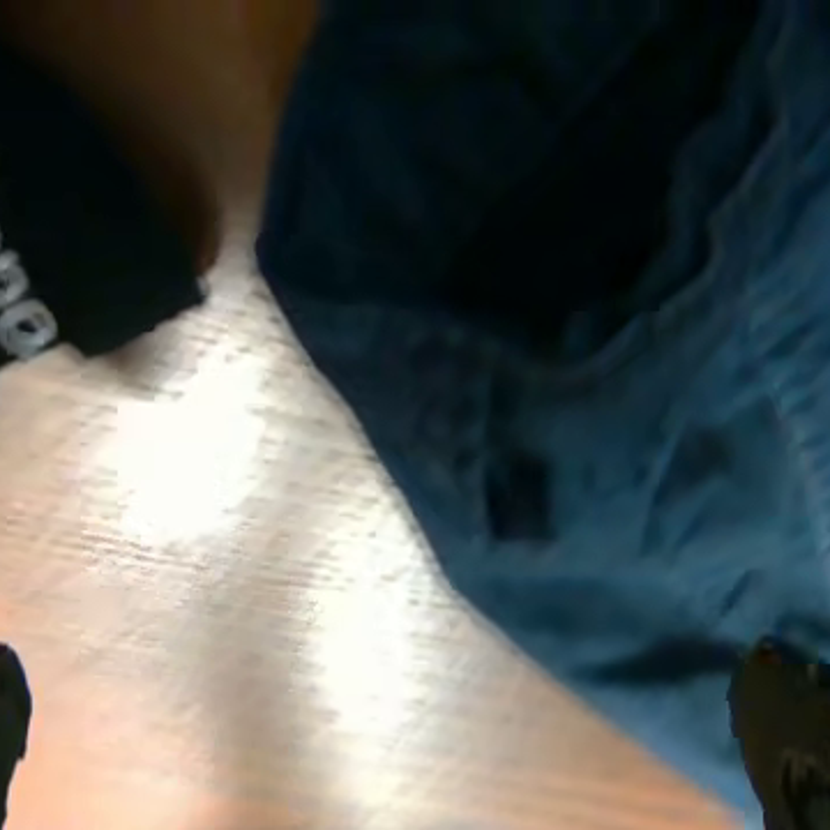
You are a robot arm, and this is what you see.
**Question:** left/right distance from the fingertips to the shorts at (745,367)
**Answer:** right by 0.069 meters

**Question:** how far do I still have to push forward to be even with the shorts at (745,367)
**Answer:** 0.059 meters

